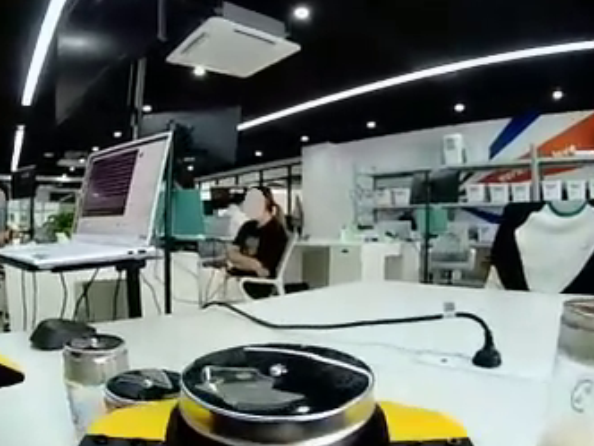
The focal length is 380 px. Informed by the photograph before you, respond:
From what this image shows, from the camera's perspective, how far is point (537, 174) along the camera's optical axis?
393.9 centimetres

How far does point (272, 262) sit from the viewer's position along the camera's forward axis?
8.313 feet

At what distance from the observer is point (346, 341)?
52.1 cm

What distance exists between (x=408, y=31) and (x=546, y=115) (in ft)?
7.843

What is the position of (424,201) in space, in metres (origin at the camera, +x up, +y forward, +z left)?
(0.223, 3.681, -1.295)

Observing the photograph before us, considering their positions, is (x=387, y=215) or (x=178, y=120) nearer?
(x=178, y=120)

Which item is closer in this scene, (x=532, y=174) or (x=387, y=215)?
(x=532, y=174)

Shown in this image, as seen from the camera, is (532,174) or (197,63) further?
(532,174)

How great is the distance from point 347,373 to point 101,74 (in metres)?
0.834

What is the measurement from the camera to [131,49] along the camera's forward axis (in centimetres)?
61.8

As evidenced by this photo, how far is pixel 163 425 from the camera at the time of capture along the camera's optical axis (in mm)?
84

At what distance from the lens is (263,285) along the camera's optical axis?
2.472 m

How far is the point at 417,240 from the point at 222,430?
167.33 inches

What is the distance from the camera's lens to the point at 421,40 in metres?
3.494

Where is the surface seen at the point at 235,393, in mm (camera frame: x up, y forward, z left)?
(-44, 90, 16)

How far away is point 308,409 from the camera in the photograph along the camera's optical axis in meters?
0.083

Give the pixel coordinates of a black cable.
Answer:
(374, 323)

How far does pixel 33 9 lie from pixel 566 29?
5.082 m
